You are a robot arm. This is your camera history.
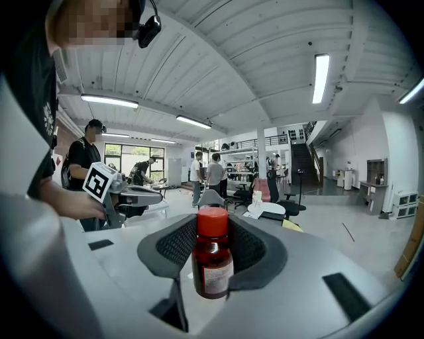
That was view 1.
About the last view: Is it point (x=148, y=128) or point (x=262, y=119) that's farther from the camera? point (x=148, y=128)
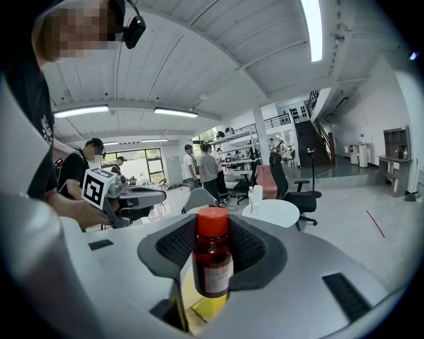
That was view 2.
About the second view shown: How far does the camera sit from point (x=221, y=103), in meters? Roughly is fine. 2.9 metres
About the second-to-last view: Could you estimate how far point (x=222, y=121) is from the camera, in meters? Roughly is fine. 3.6 metres
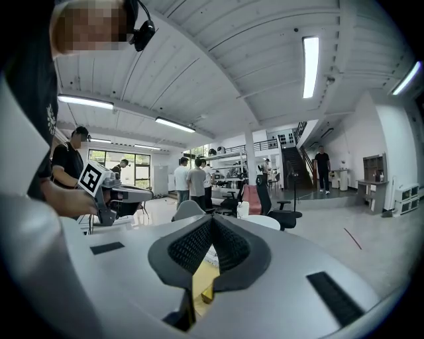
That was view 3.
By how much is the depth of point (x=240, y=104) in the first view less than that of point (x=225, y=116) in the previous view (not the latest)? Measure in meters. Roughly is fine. 1.3 metres
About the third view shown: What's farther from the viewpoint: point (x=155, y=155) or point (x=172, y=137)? point (x=155, y=155)
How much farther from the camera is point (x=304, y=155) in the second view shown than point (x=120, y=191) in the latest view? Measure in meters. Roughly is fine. 3.3 metres
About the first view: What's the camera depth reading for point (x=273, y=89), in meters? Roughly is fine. 1.7 metres
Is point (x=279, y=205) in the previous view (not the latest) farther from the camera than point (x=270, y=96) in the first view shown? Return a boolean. false
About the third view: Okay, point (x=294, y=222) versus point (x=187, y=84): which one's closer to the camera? point (x=294, y=222)
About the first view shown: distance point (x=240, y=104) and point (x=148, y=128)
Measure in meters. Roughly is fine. 3.9 metres
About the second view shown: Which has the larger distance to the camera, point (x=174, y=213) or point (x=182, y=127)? point (x=182, y=127)
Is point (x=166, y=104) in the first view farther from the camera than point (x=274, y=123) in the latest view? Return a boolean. false
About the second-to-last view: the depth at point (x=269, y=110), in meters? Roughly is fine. 7.3 metres
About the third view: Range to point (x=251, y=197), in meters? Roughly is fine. 2.6 metres
